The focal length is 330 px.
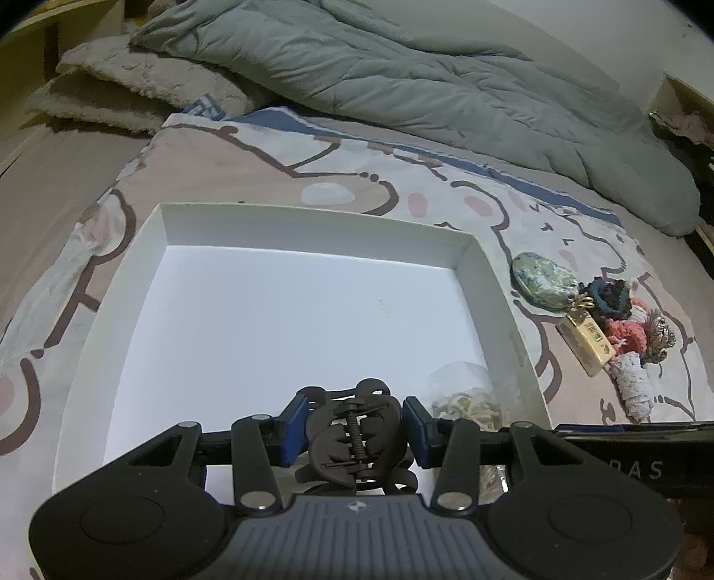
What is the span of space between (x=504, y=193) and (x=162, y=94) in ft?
1.918

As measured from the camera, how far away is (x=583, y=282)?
40.7 cm

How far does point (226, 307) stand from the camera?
261 millimetres

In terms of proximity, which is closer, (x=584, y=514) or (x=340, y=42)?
(x=584, y=514)

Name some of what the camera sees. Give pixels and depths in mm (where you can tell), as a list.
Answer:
- shallow white cardboard box (504, 295)
- cartoon-print bed sheet (250, 161): 383 mm
- blue-green brocade pouch (542, 281): 340 mm
- yellow card packet (585, 344): 305 mm

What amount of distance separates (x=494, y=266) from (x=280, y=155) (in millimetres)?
311

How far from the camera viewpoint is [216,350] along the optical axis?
0.237 meters

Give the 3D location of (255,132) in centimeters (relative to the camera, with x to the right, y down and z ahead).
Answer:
(-14.2, -27.1, 39.4)

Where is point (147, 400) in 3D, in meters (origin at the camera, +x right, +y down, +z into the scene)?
(-0.150, 0.053, 0.201)

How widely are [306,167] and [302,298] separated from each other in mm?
221

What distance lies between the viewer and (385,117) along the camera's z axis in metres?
0.553

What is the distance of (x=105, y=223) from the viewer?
0.255m

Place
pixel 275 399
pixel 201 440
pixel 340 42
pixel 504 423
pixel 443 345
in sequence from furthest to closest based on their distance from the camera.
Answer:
pixel 340 42, pixel 443 345, pixel 275 399, pixel 504 423, pixel 201 440

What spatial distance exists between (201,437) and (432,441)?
74 mm

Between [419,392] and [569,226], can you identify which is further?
[569,226]

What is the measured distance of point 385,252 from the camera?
0.323 metres

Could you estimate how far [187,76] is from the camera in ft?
1.266

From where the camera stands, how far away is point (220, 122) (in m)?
0.378
